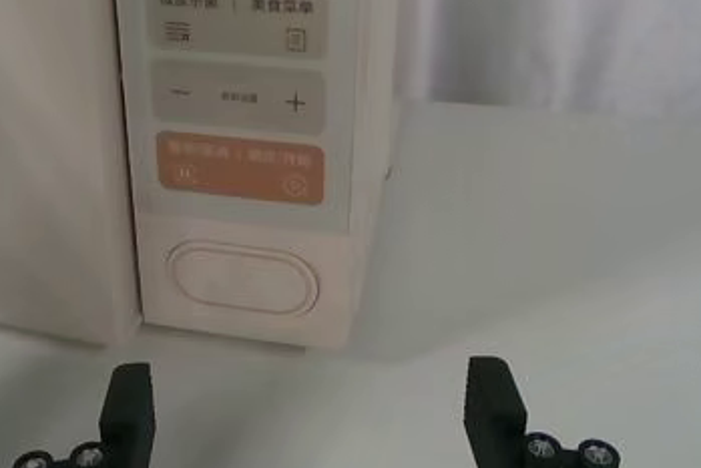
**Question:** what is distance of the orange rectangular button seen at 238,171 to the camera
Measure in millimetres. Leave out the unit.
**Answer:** 270

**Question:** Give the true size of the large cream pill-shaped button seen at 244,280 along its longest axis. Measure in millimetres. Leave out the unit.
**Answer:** 56

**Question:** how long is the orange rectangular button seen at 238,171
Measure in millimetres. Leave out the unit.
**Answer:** 59

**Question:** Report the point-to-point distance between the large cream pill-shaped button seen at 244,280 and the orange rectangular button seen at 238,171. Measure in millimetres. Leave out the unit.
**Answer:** 46

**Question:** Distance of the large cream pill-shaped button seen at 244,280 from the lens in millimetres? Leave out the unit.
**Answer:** 290

